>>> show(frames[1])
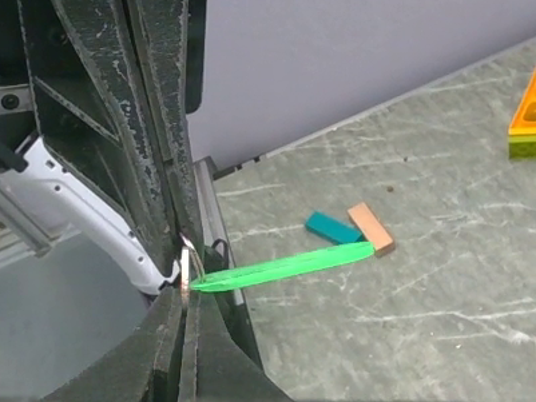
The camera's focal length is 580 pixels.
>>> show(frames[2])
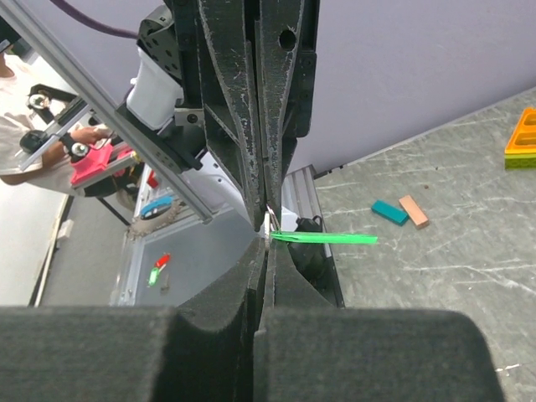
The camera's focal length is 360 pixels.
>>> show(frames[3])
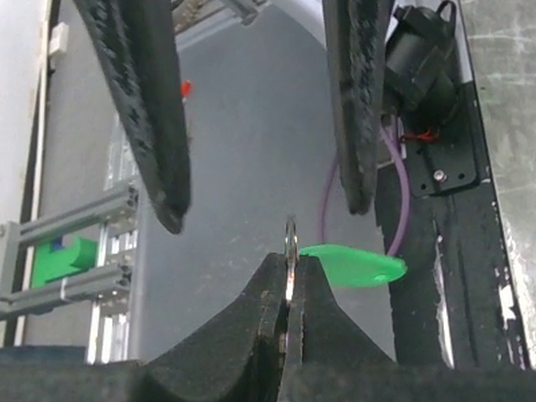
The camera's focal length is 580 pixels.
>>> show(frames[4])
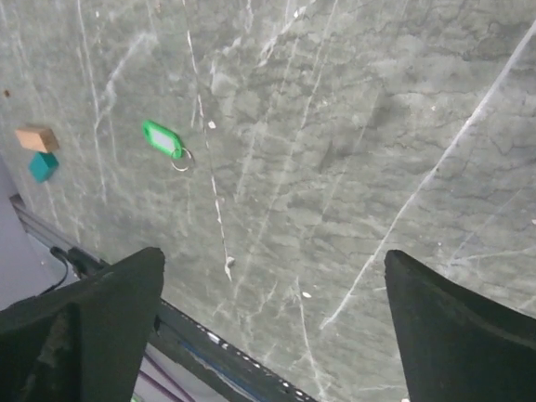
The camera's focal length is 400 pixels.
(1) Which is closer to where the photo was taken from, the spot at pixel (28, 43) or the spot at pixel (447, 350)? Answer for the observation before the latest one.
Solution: The spot at pixel (447, 350)
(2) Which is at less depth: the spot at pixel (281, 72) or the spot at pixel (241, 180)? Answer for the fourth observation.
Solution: The spot at pixel (281, 72)
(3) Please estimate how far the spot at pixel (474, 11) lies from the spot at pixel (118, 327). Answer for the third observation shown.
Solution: 0.607 m
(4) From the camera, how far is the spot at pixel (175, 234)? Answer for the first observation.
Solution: 0.150 m
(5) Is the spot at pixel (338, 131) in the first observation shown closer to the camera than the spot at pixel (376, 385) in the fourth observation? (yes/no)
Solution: No
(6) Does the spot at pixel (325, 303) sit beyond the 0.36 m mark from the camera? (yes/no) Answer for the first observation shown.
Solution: Yes
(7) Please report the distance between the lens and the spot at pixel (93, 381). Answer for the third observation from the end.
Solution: 0.030 m
